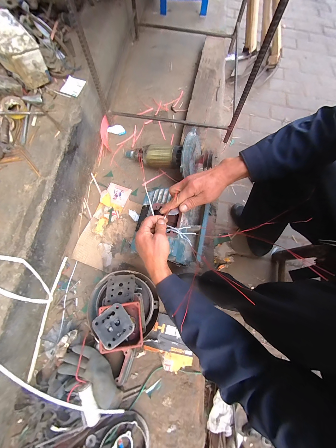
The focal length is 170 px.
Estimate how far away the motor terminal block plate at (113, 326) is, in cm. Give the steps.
Opposite edges: (97, 338), (129, 315)
Actual span ≈ 10.1 cm
Span in the image = √((129 - 97)² + (338 - 315)²) = 39 px
Distance = focal length × actual span / span in the image = 170 × 10.1 / 39 = 44.0 cm
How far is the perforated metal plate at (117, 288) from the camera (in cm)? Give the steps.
Opposite edges: (106, 290), (134, 290)
Actual span ≈ 8.2 cm
Span in the image = 134 - 106 = 28 px
Distance = focal length × actual span / span in the image = 170 × 8.2 / 28 = 49.8 cm
